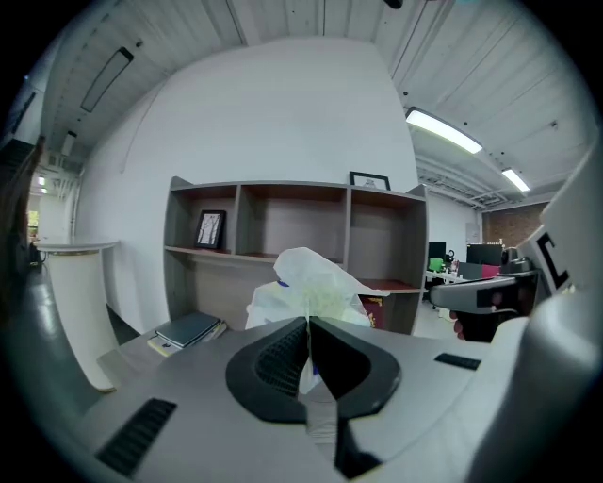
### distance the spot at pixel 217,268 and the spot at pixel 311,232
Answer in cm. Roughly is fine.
39

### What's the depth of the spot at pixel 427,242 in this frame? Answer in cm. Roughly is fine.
34

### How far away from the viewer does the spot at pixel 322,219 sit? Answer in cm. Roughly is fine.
49

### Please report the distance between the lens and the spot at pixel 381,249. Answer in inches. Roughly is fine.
19

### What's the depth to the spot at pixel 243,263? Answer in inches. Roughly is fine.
19

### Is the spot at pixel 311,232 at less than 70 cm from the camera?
yes

